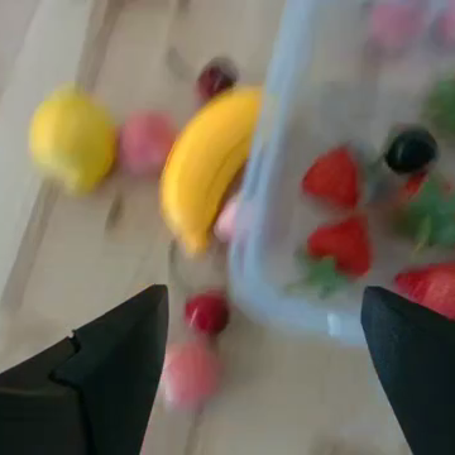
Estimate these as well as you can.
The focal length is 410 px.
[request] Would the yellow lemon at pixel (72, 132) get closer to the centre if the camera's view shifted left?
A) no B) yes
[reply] B)
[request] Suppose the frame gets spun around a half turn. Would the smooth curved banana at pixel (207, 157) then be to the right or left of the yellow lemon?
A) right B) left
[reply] B)
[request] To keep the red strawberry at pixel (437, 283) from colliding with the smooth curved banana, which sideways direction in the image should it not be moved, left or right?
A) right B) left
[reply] B)
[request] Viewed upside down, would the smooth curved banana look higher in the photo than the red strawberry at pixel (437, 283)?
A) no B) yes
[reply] A)
